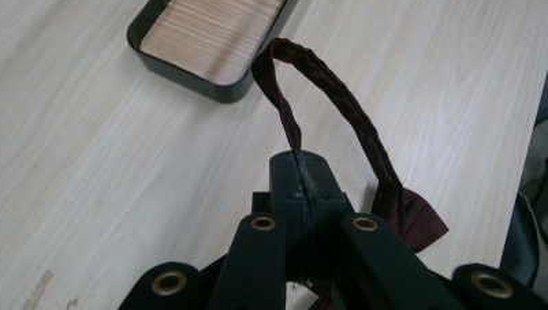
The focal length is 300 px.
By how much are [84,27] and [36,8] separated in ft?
0.158

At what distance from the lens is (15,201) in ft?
0.698

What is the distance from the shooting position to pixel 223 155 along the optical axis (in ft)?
0.756

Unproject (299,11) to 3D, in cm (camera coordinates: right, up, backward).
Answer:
(2.3, 13.0, -26.9)

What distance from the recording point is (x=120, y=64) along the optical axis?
246 millimetres

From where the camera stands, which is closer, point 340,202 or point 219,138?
point 340,202

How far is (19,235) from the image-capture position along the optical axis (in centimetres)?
20.7

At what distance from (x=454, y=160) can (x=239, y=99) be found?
0.590 ft

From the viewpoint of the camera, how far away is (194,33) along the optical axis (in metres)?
0.247

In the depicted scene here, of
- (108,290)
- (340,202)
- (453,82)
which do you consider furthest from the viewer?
(453,82)

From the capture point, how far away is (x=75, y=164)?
22.2cm

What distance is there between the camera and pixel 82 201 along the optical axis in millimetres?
215

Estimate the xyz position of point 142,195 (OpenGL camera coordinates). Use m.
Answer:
(-0.098, -0.031, -0.219)

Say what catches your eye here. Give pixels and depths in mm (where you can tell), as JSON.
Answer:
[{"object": "strap", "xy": [335, 96]}, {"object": "wood-floored tray", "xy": [183, 71], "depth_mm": 215}, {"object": "bow", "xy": [417, 219], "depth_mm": 208}]

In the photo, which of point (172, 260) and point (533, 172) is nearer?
point (172, 260)

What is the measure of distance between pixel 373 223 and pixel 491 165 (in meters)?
0.222

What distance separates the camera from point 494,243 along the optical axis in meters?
0.224

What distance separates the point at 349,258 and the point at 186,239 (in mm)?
167
